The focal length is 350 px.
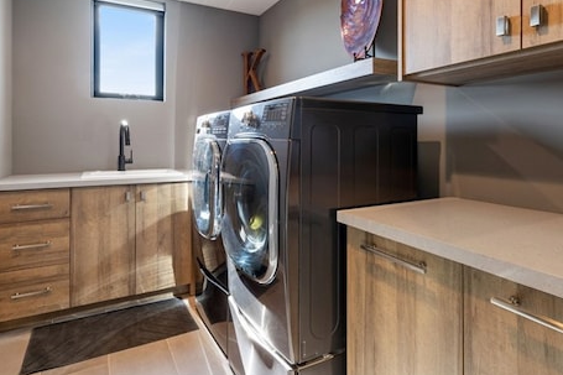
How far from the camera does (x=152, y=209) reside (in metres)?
2.55

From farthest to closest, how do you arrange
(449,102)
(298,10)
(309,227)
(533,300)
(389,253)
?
(298,10)
(449,102)
(309,227)
(389,253)
(533,300)

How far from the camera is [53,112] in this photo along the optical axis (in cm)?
273

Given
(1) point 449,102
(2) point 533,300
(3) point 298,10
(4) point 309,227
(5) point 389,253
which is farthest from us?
(3) point 298,10

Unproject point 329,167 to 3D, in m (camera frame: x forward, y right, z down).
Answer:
(1.29, 0.18, -0.08)

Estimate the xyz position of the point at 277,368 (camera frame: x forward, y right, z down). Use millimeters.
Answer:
(1382, -11, 675)

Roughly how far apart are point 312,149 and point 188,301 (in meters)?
1.96

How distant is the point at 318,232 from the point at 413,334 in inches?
17.8

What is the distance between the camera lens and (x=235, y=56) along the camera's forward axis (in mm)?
3286

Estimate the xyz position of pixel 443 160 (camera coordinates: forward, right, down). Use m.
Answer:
(1.60, 0.76, -0.13)

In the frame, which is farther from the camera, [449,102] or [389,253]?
[449,102]

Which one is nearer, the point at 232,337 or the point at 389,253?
the point at 389,253

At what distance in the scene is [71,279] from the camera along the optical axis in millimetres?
2349

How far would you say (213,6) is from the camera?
3.11 meters

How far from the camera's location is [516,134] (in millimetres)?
1301

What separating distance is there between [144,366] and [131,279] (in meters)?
0.72

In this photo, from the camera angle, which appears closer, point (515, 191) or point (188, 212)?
point (515, 191)

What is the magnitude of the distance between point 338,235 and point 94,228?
1.78 meters

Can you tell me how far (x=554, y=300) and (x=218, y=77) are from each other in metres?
3.07

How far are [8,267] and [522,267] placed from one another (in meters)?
2.58

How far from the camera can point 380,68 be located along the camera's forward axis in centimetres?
157

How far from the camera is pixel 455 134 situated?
1.53 metres

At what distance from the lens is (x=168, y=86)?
3082mm
